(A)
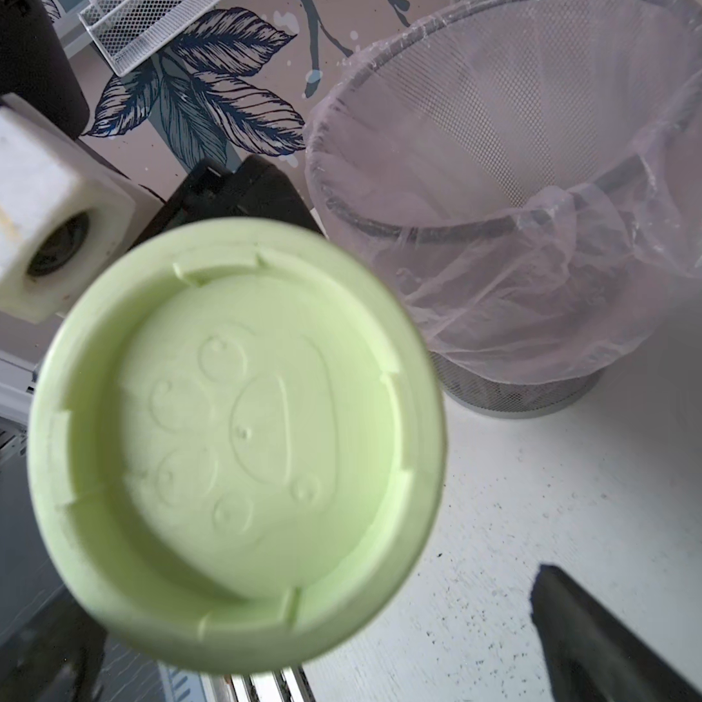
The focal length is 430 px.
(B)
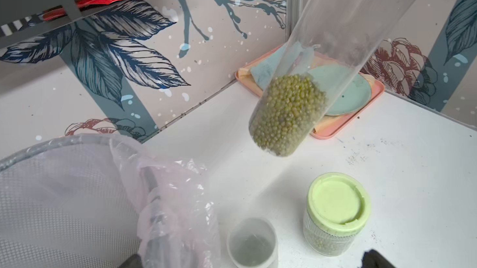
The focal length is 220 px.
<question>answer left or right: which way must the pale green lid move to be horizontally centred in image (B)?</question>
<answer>Left</answer>
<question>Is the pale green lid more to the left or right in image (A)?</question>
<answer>Left</answer>
